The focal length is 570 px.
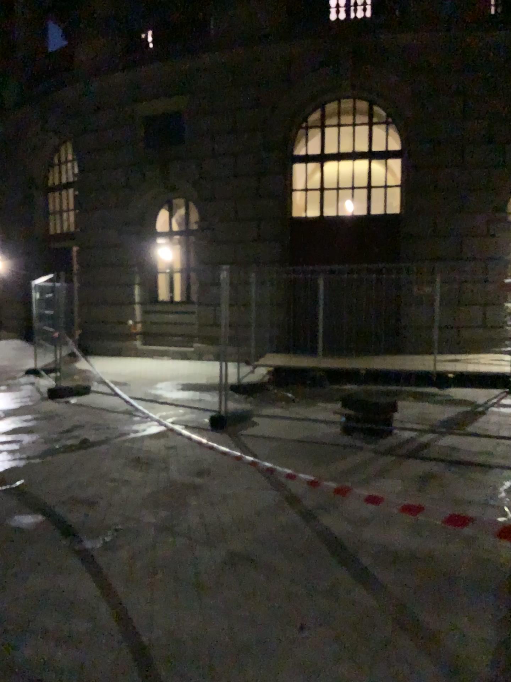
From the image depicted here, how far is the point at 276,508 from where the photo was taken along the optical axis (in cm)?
413

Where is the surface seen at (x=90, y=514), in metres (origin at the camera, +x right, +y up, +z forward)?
(-1.13, -1.24, 3.92)

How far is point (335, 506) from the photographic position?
423cm

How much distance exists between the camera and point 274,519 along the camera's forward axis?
392 cm

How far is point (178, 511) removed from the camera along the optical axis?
4.01 m

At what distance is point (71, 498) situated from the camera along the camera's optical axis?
423cm

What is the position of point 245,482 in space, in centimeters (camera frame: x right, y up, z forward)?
(-8, -125, 481)

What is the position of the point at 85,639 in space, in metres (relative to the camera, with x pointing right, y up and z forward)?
(-0.73, -1.32, 2.46)

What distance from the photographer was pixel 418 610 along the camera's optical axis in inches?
109

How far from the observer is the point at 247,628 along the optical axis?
8.45 ft

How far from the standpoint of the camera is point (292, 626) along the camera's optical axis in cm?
261

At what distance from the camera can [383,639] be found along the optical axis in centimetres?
252

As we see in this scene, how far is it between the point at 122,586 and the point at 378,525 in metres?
1.82

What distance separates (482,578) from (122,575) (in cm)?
195
